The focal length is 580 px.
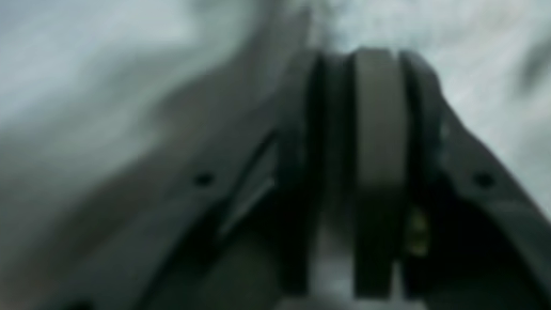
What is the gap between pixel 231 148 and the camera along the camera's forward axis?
9.3 centimetres

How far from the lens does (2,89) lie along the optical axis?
0.453ft

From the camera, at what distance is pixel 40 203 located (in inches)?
5.35

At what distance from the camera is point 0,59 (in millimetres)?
139

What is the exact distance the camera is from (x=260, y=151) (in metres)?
0.09

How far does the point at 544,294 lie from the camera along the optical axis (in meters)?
0.06

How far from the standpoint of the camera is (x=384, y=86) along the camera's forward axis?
94 mm

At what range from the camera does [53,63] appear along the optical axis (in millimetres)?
137
